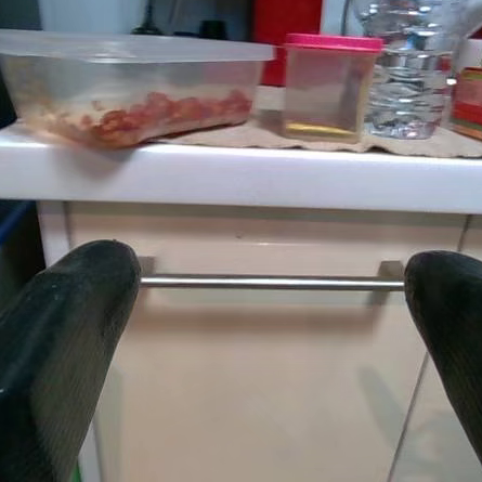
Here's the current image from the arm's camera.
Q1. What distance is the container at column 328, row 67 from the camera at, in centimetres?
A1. About 29.7 cm

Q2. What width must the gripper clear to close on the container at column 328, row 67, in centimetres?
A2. About 5.7 cm

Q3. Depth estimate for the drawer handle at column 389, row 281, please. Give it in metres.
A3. About 0.338 m

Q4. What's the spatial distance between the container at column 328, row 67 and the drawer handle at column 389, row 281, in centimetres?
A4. About 16.5 cm

